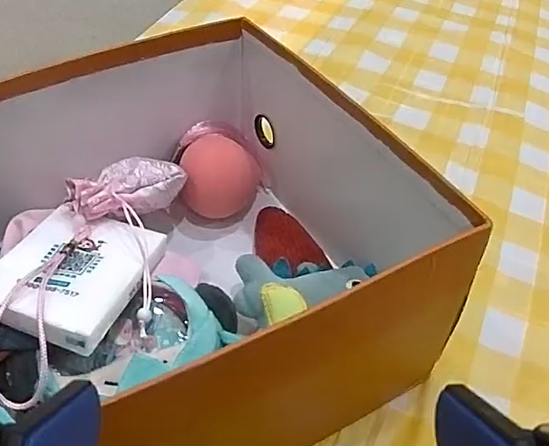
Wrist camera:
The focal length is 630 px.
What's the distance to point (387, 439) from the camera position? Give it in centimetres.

Roughly 29.0 cm.

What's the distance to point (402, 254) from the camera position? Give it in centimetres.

Roughly 30.6 cm.

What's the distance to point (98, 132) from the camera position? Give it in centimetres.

Roughly 35.7 cm.

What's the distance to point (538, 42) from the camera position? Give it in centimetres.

Roughly 61.4 cm.

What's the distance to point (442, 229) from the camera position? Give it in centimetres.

Roughly 27.1 cm.

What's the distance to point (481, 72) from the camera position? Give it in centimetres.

Roughly 55.4 cm.

